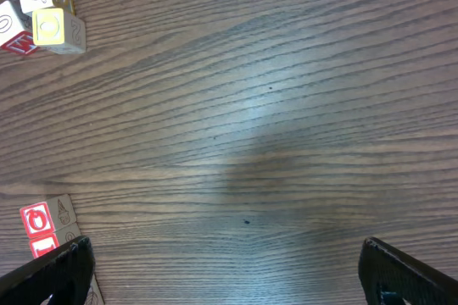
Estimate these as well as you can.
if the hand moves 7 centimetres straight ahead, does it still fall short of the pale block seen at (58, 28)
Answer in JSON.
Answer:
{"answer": true}
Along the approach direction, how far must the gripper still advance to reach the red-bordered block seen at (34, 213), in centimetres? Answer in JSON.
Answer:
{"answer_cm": 13.0}
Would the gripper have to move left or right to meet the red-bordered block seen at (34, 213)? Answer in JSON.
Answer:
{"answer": "left"}
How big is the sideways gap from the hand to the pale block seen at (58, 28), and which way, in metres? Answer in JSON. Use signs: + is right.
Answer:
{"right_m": -0.142}
